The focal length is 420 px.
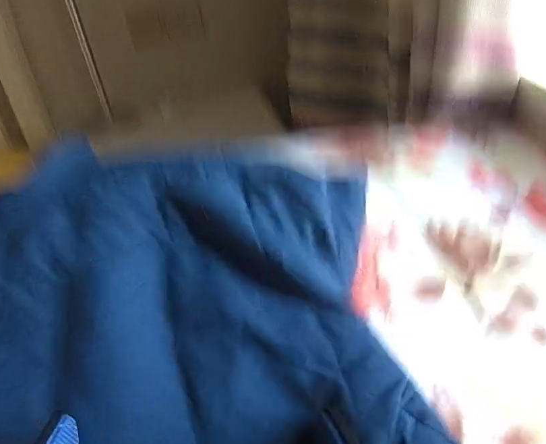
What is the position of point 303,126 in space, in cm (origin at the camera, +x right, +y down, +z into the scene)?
(6.2, -18.2, 78.1)

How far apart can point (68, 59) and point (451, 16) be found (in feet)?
2.936

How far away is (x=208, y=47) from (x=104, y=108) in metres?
0.303

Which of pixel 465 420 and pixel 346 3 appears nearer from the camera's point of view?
pixel 465 420

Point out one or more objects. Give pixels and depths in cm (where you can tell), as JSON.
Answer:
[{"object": "large blue padded jacket", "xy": [97, 287]}, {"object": "flowered bedsheet", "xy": [535, 308], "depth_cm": 19.2}]

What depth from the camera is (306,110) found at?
767 millimetres

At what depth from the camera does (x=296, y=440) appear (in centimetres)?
11.5

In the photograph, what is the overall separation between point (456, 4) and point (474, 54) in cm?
5.0

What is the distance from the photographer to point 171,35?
3.047ft

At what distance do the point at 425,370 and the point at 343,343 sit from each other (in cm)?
5.7

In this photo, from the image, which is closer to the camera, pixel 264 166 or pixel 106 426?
pixel 106 426

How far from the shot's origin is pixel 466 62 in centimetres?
33.5

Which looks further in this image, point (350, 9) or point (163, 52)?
point (163, 52)

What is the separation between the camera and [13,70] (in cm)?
83.9

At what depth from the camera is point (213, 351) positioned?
0.145m

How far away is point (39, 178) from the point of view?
28.6cm

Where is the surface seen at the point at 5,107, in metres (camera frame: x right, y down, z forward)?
(-0.658, -0.333, 0.891)

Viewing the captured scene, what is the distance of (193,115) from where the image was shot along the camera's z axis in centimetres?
85.3
